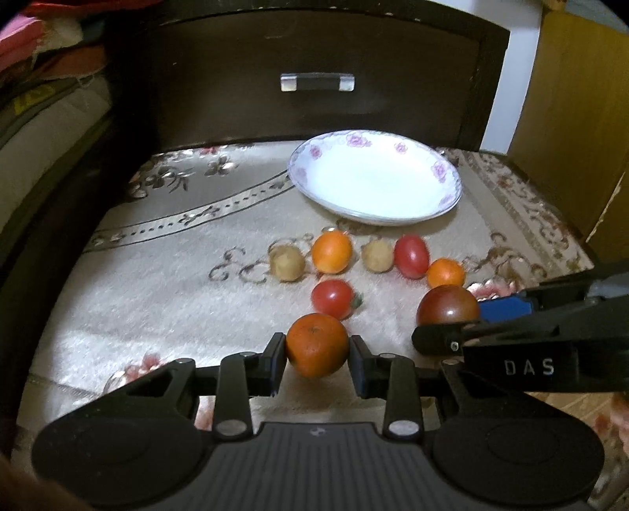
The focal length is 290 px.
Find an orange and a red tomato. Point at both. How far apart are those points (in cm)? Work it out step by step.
Orange: pixel (317, 343), depth ≈ 13.6 cm
Red tomato: pixel (411, 258), depth ≈ 21.9 cm
Difference in the image plane ≈ 8.6 cm
Depth difference = 21.9 - 13.6 = 8.3 cm
Straight-line distance = sqrt(difference in the image plane^2 + depth difference^2) = sqrt(8.6^2 + 8.3^2) = 12.0 cm
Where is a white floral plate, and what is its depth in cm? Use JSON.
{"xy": [376, 178], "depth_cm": 31.7}
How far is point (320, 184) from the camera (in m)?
0.299
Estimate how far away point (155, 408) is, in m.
0.061
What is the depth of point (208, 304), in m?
0.208
